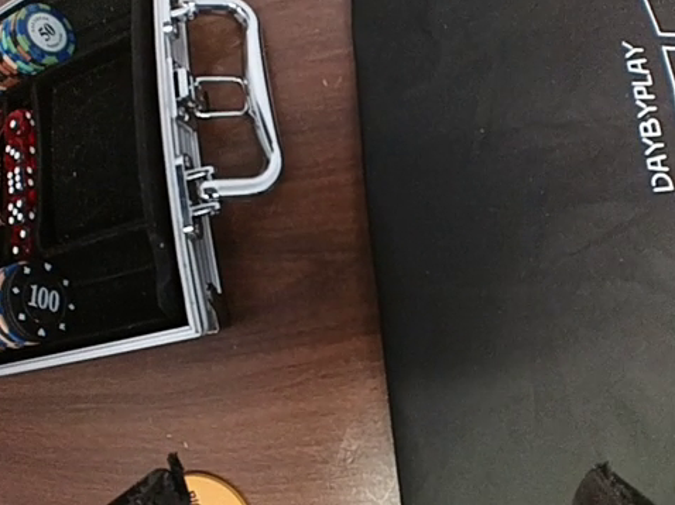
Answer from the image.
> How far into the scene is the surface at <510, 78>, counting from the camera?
18.5 centimetres
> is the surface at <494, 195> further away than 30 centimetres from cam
nope
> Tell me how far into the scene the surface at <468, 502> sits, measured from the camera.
17.1 centimetres
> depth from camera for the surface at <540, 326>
17.6 centimetres
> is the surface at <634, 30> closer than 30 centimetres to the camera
yep
